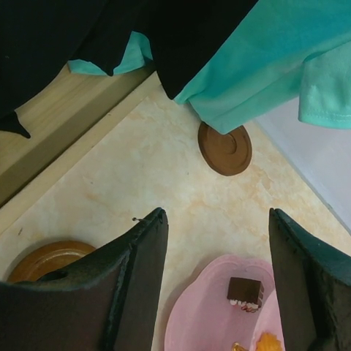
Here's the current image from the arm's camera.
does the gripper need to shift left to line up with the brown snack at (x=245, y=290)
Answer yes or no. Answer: No.
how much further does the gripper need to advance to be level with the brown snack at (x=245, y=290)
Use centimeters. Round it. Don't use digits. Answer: Eight centimetres.
